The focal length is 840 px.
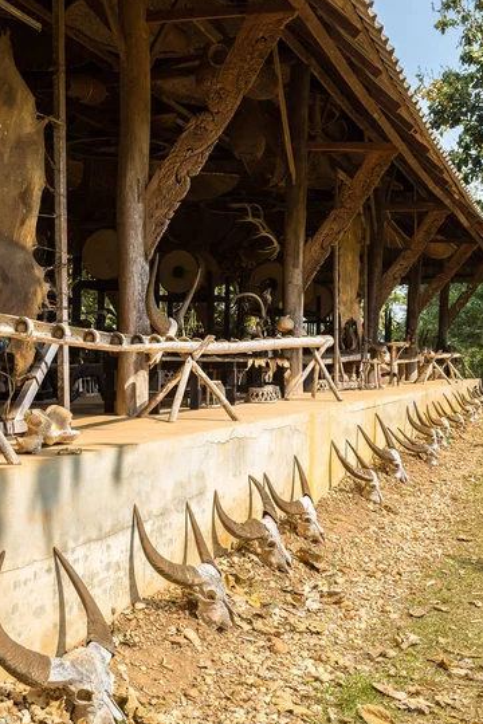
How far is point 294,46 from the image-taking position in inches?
326

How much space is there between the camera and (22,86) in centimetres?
506

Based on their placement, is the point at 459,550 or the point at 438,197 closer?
the point at 459,550

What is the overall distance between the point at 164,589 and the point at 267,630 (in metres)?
0.60

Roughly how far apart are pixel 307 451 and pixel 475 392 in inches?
574

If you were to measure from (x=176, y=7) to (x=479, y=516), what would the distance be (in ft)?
18.2

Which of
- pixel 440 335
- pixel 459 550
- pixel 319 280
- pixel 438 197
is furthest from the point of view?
pixel 440 335

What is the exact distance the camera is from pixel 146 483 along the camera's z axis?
14.2ft

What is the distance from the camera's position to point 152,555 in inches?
160

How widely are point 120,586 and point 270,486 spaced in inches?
81.0

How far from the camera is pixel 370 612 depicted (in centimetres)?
528

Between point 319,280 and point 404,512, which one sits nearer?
point 404,512

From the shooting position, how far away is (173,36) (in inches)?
282

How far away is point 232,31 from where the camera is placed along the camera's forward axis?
765 centimetres

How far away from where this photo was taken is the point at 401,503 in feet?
26.8

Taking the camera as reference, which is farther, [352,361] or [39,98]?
[352,361]

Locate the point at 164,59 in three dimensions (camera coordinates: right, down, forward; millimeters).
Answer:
(-704, -2762, 7720)

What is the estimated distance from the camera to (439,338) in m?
20.2

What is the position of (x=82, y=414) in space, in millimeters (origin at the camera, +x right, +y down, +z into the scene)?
(-1170, 390, 6188)

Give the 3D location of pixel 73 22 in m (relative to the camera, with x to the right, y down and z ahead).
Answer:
(-1.32, -2.67, 6.64)

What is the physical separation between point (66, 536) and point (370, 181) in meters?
7.38

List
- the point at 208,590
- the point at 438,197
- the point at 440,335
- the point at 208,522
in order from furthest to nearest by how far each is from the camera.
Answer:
the point at 440,335
the point at 438,197
the point at 208,522
the point at 208,590

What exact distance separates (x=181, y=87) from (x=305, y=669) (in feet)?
17.8
